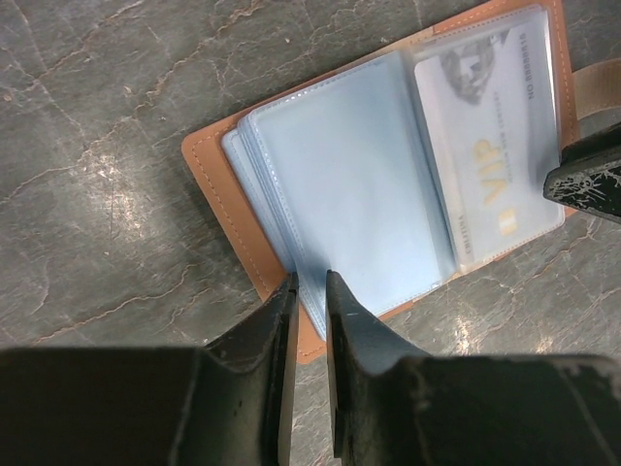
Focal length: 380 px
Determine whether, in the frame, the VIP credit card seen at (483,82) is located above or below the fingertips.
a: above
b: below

a

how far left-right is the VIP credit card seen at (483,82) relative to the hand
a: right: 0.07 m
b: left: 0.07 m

a

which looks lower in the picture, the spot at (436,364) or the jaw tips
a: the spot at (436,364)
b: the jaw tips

a

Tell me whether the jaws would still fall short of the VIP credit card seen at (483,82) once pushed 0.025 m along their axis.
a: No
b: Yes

b

